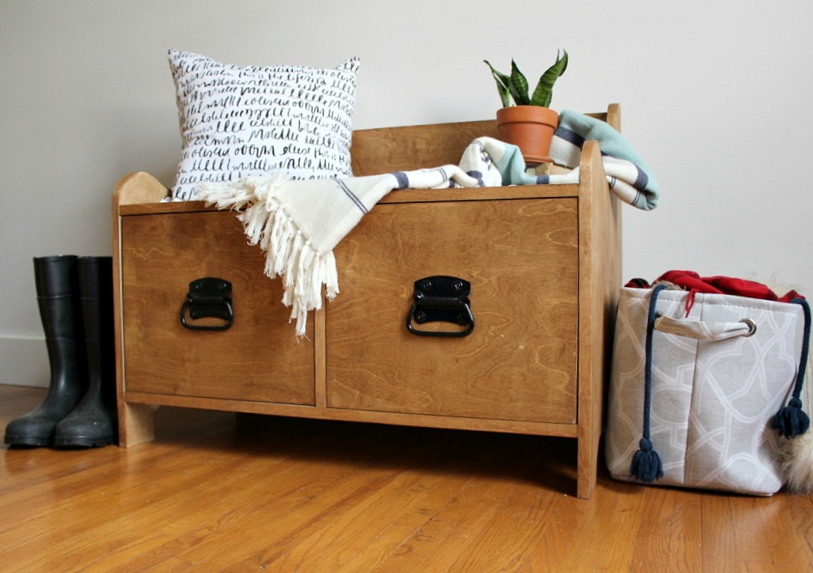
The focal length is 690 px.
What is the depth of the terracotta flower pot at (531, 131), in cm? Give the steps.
Edges: (496, 120), (558, 120)
Actual size: about 12.0 cm
Size in pixels = 558 - 496 = 62 px
Depth = focal length * actual size / size in pixels = 690 * 12.0 / 62 = 133.5 cm
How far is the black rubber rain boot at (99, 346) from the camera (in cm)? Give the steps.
Edges: (86, 256), (84, 448)
Actual size: about 39.8 cm
Size in pixels = sqrt((86 - 84)^2 + (448 - 256)^2) = 192 px
Depth = focal length * actual size / size in pixels = 690 * 39.8 / 192 = 143.0 cm
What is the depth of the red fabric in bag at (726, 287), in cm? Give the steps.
Edges: (632, 278), (791, 301)
Actual size: about 25.5 cm
Size in pixels = sqrt((791 - 632)^2 + (301 - 278)^2) = 161 px
Depth = focal length * actual size / size in pixels = 690 * 25.5 / 161 = 109.3 cm
